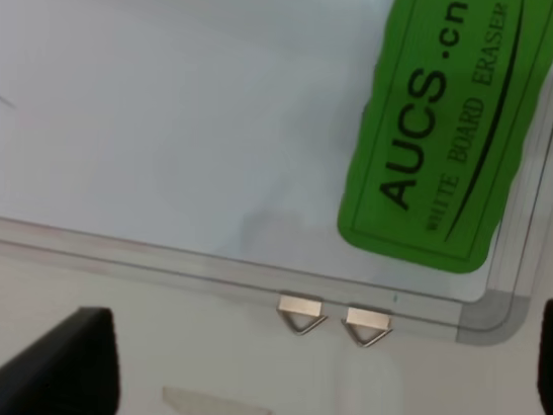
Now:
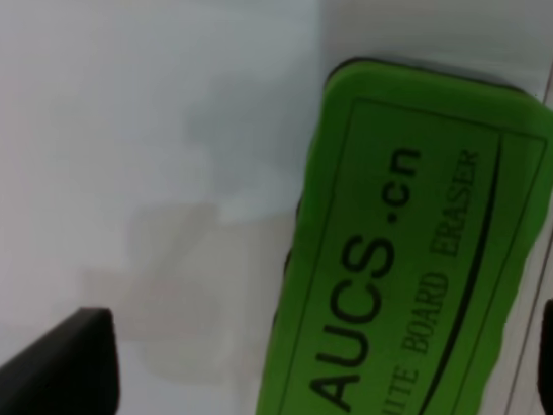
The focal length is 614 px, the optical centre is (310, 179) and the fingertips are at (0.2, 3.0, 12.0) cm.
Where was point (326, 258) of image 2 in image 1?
[396, 87]
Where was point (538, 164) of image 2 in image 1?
[549, 14]
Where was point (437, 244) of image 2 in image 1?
[477, 75]
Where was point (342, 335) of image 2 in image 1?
[405, 148]
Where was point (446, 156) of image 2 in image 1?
[485, 8]
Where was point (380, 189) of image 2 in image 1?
[438, 33]
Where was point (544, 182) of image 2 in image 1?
out of view
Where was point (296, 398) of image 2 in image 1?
[369, 198]
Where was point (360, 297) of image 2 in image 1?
[420, 117]
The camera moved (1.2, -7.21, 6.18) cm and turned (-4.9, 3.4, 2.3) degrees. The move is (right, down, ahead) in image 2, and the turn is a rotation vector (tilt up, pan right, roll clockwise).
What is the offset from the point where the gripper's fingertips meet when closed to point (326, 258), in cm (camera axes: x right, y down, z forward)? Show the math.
Match in image 1: (396, 87)
Lens distortion: small
Corrected for the turn = (396, 87) rotated by (4.9, -3.4, -2.3) degrees = (355, 31)
Shift in y = 31 - 258 = -227 px
Pixels from centre = 31 - 179 = -148 px
Depth = (focal length * move down - pixels from centre * move ahead) / shift = (614 * (-7.21) - (-148) * 6.18) / (-227) = (-4426.94 - (-914.64)) / (-227) = -3512.3 / (-227) = 15.5 cm
Right of the camera = (x - centre x) * depth / focal length = (326 - 310) * 15.5 / 614 = 0.4 cm
Down from the camera = (y - centre y) * depth / focal length = (258 - 179) * 15.5 / 614 = 2.0 cm
Offset = (right, down, depth) - fingertips = (0.4, 2.0, 15.5) - (0.2, 3.0, 12.0) = (0.2, -1.0, 3.5) cm
Between the fingers? no
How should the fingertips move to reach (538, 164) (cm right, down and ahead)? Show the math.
Match in image 1: (549, 14)
Lens distortion: small
Corrected for the turn = (549, 14) rotated by (4.9, -3.4, -2.3) degrees = (506, -49)
Shift in y = -49 - 164 = -213 px
Pixels from centre = -49 - 179 = -228 px
Depth = (focal length * move down - pixels from centre * move ahead) / shift = (614 * (-7.21) - (-228) * 6.18) / (-213) = (-4426.94 - (-1409.04)) / (-213) = -3017.9 / (-213) = 14.2 cm
Right of the camera = (x - centre x) * depth / focal length = (538 - 310) * 14.2 / 614 = 5.3 cm
Down from the camera = (y - centre y) * depth / focal length = (164 - 179) * 14.2 / 614 = -0.3 cm
Offset = (right, down, depth) - fingertips = (5.3, -0.3, 14.2) - (0.2, 3.0, 12.0) = (5.1, -3.3, 2.2) cm
Between the fingers? no
